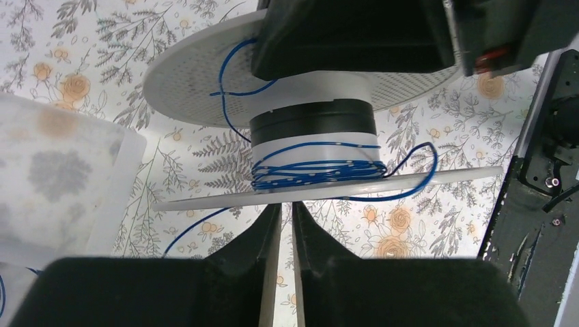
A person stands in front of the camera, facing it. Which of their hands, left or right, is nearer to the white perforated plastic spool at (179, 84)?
right
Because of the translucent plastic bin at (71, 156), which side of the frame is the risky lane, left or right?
left
